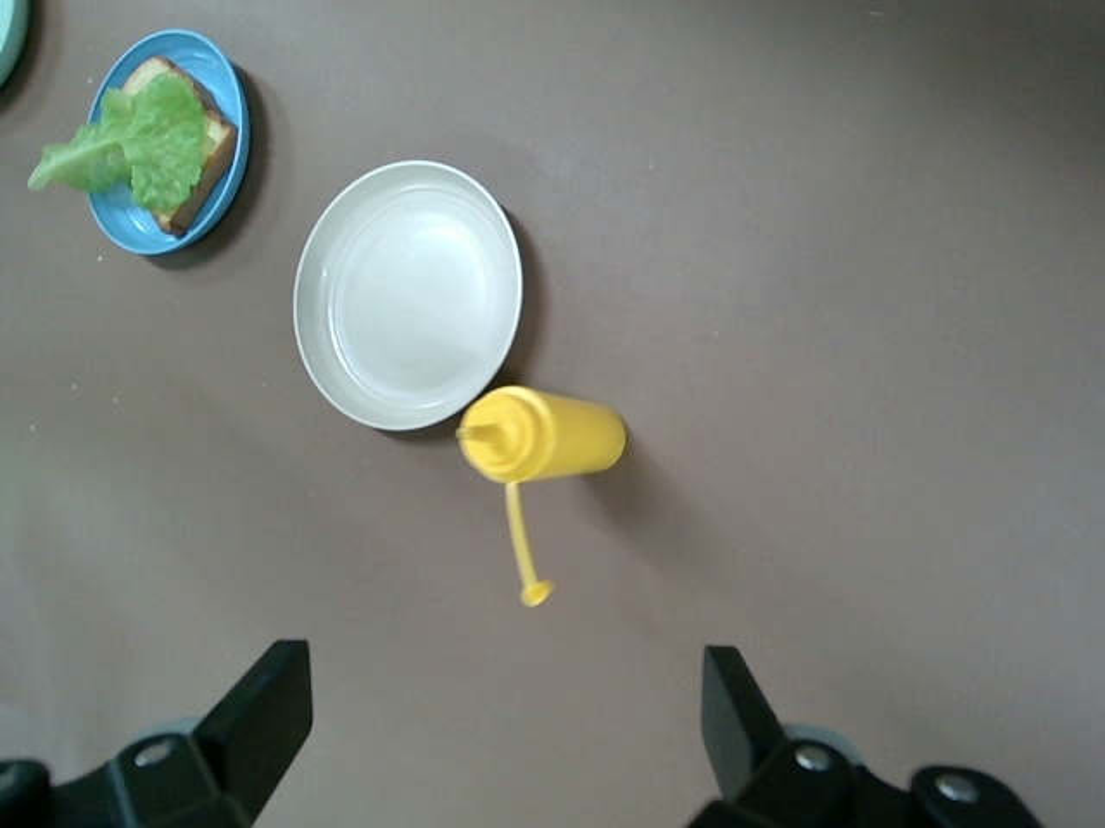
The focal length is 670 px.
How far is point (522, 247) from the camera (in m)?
0.483
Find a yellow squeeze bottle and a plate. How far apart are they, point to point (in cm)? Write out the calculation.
Yellow squeeze bottle: at (520, 435), depth ≈ 31.2 cm
Plate: at (408, 280), depth ≈ 51.2 cm
Difference across the image ≈ 14.9 cm
Depth difference = 51.2 - 31.2 = 20.0 cm
Straight-line distance = √(difference across the image² + depth difference²) = √(14.9² + 20.0²) = 24.9 cm
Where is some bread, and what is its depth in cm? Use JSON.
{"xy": [175, 223], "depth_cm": 58.7}
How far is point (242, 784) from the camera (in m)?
0.116
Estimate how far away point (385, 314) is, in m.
0.518
